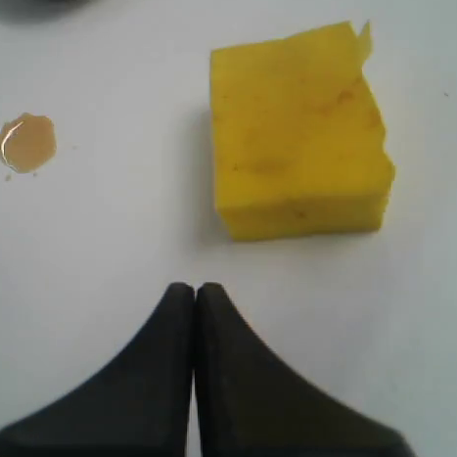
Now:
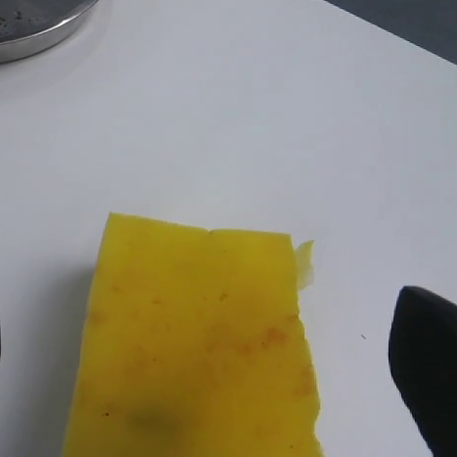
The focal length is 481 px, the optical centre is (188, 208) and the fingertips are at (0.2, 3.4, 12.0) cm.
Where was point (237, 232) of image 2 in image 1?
[306, 32]
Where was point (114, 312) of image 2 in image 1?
[228, 112]
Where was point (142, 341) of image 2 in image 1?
[250, 124]
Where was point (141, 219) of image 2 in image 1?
[233, 47]
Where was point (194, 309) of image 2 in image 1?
[282, 95]
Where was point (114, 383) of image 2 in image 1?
[237, 152]
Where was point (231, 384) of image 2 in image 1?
[317, 134]
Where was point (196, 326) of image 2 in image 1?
[285, 105]
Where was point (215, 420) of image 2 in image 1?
[309, 157]
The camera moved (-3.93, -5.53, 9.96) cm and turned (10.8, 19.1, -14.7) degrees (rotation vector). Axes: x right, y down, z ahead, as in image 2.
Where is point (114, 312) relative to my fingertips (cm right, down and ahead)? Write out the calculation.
Match in image 1: (228, 112)
Lens distortion: small
Without the rotation = (228, 112) rotated by (-10.8, -19.1, 14.7) degrees = (79, 195)
Parallax in y = 195 - 312 = -117 px
Pixels from centre = 195 - 208 = -13 px
Depth = (focal length * move down - pixels from centre * move ahead) / parallax = (481 * (-5.53) - (-13) * 9.96) / (-117) = (-2659.93 - (-129.48)) / (-117) = -2530.45 / (-117) = 21.6 cm
Right of the camera = (x - centre x) * depth / focal length = (114 - 188) * 21.6 / 481 = -3.3 cm
Down from the camera = (y - centre y) * depth / focal length = (312 - 208) * 21.6 / 481 = 4.7 cm
Offset = (right, down, depth) - fingertips = (-3.3, 4.7, 21.6) - (0.2, 3.4, 12.0) = (-3.5, 1.3, 9.6) cm
Would the fingertips close on that exact spot? no
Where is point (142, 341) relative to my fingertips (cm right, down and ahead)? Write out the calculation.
Match in image 1: (250, 124)
Lens distortion: small
Without the rotation = (250, 124) rotated by (-10.8, -19.1, 14.7) degrees = (97, 213)
Parallax in y = 213 - 341 = -128 px
Pixels from centre = 213 - 208 = 5 px
Depth = (focal length * move down - pixels from centre * move ahead) / parallax = (481 * (-5.53) - 5 * 9.96) / (-128) = (-2659.93 - 49.8) / (-128) = -2709.73 / (-128) = 21.2 cm
Right of the camera = (x - centre x) * depth / focal length = (142 - 188) * 21.2 / 481 = -2.0 cm
Down from the camera = (y - centre y) * depth / focal length = (341 - 208) * 21.2 / 481 = 5.9 cm
Offset = (right, down, depth) - fingertips = (-2.0, 5.9, 21.2) - (0.2, 3.4, 12.0) = (-2.2, 2.5, 9.2) cm
Would the fingertips close on that exact spot? no
